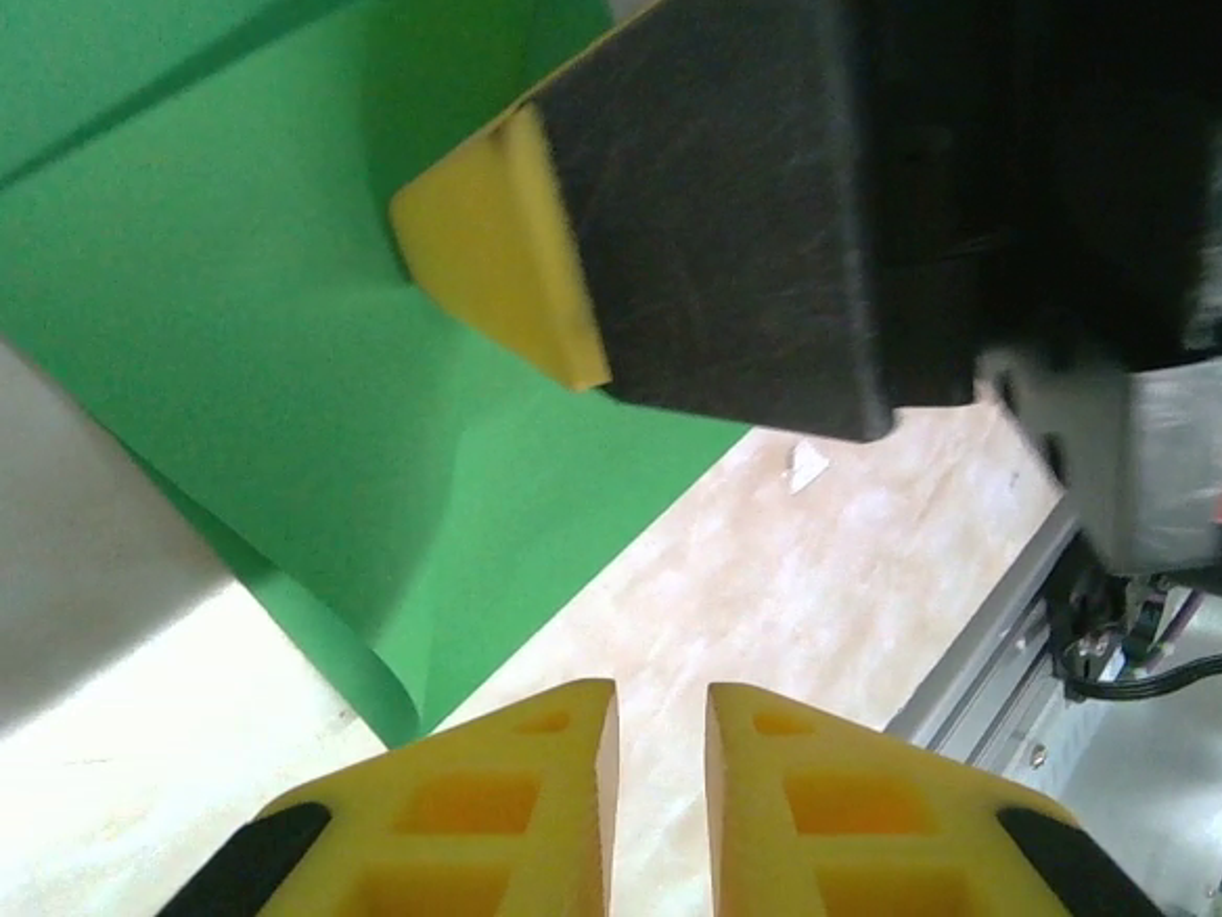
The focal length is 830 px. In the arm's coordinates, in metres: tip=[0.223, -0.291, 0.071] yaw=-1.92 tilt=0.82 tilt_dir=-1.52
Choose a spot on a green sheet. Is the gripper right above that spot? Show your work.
Green sheet: at (406, 493)
Spot straight below the gripper: (425, 595)
Offset right in the picture ≈ -0.002 m
Offset up in the picture ≈ 0.018 m
Picture right, in the arm's axes = (cos(yaw), sin(yaw)) = (cos(-1.92), sin(-1.92)) = (-0.342, -0.940)
Picture up, in the arm's axes = (-sin(yaw), cos(yaw)) = (0.940, -0.342)
Move = offset right * picture right + offset up * picture up = -0.002 * (-0.342, -0.940) + 0.018 * (0.940, -0.342) = (0.018, -0.004) m
New position = tip + move = (0.223, -0.291) + (0.018, -0.004) = (0.241, -0.295) m
Length of the move = sqrt(0.018^2 + (-0.004)^2) = 0.018 m
Lined up (within 0.02 m)? 0.018 < 0.02, so yes
